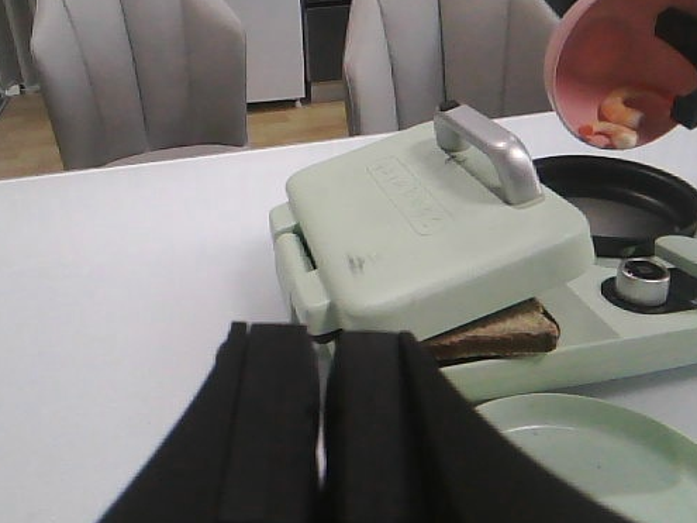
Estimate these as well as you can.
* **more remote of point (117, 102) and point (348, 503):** point (117, 102)
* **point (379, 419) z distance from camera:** 9 cm
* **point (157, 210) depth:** 76 cm
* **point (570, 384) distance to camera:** 46 cm
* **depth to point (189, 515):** 7 cm
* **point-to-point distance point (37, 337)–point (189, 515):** 55 cm
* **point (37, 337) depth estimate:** 56 cm
